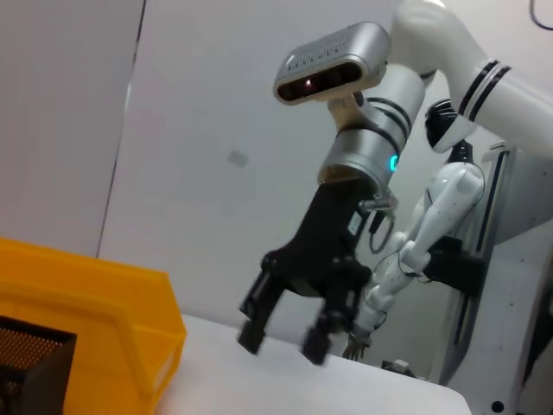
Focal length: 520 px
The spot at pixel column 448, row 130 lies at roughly 194.0 cm from the camera.
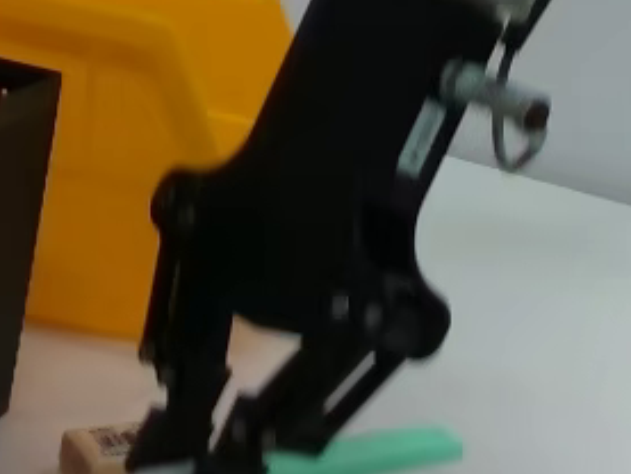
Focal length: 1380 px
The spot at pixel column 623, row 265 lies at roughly 69.3 cm from the camera.
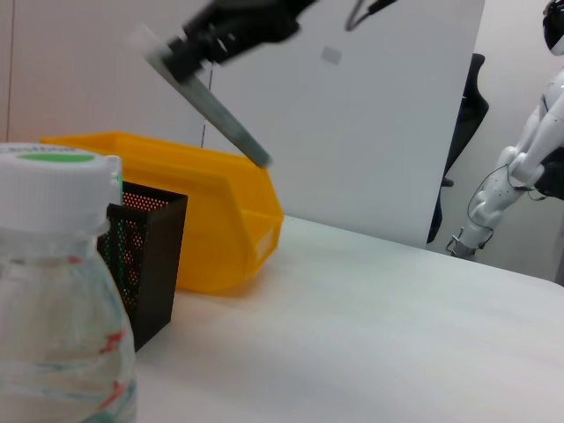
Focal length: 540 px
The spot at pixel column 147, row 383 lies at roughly 35.7 cm from the camera.
